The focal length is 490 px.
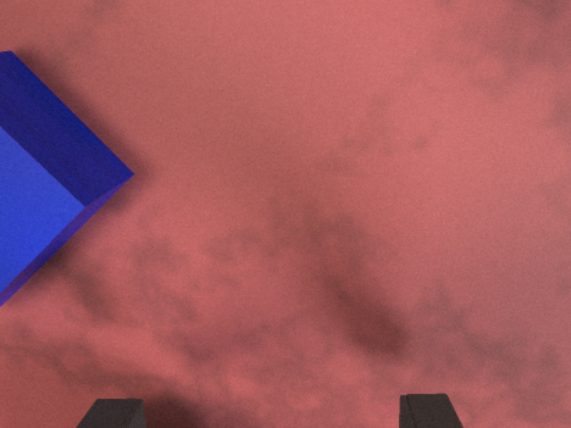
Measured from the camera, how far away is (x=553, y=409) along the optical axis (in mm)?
124

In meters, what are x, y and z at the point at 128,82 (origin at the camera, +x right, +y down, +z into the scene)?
(-0.035, -0.030, 0.112)

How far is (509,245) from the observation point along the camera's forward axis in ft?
0.358

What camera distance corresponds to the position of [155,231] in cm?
12.6

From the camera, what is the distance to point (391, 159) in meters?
0.107

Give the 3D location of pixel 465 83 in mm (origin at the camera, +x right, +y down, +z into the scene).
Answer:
(37, -27, 97)

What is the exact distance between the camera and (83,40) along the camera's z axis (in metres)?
0.110

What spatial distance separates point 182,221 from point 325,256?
0.037m

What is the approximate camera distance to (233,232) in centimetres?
12.2

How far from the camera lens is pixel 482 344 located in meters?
0.121

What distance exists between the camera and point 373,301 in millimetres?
122

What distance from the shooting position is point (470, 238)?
0.362 feet

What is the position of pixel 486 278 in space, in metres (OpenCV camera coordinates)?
(0.048, 0.015, 0.113)
